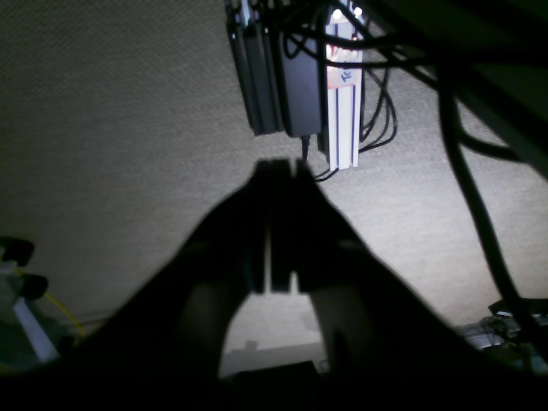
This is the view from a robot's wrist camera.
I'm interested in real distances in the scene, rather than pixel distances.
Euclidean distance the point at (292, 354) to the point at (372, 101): 132 centimetres
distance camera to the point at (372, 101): 63 centimetres
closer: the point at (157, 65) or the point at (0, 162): the point at (157, 65)
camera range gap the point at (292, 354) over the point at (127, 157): 85 centimetres
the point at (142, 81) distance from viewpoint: 57 centimetres
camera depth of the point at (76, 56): 53 centimetres
